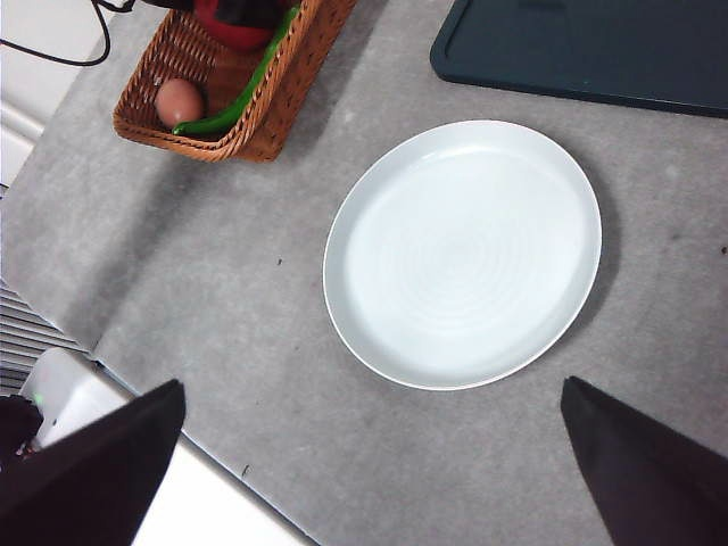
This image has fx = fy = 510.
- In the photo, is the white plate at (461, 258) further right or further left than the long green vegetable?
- Right
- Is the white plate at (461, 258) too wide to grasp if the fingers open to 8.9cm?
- Yes
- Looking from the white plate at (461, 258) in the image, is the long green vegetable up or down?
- Up
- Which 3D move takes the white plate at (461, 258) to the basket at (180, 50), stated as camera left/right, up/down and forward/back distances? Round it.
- Left 26cm, up 22cm, forward 19cm
